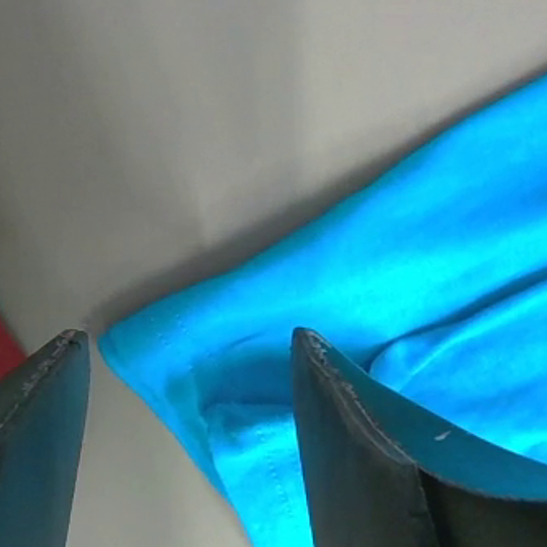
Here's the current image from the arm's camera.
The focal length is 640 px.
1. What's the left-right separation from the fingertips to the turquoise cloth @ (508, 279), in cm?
9.3cm right
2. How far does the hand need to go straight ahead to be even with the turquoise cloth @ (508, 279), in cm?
Roughly 3.5cm
